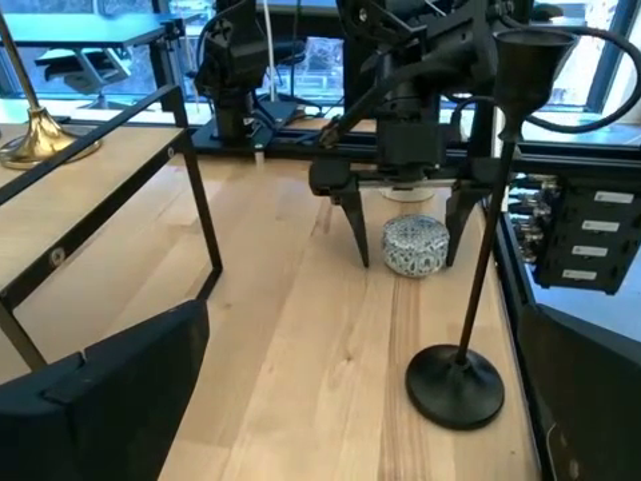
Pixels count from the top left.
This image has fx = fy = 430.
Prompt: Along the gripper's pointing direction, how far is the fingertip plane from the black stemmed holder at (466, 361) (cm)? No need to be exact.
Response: ~16 cm.

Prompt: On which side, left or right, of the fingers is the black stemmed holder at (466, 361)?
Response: Right.

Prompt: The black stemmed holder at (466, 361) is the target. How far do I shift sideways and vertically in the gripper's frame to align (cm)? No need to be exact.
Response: Right 9 cm and down 12 cm.

